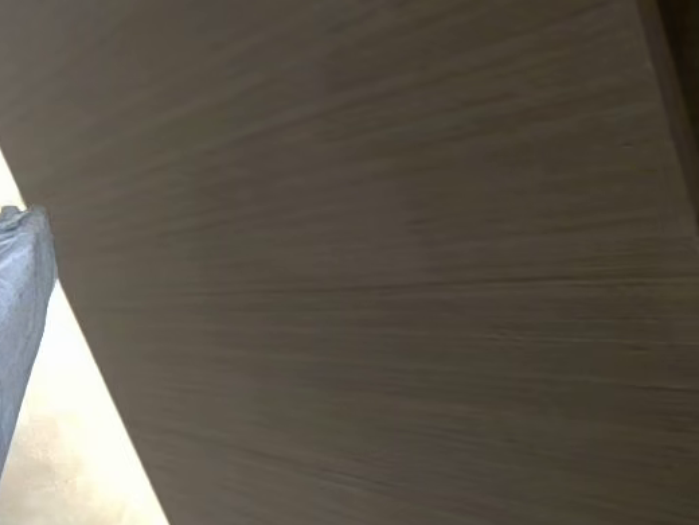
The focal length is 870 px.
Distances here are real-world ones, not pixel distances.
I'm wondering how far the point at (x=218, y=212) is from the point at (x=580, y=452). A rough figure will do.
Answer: 4 in
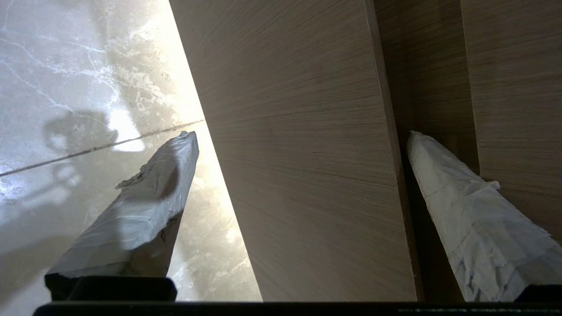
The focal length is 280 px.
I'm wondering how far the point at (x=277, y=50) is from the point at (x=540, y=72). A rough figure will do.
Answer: 5 in
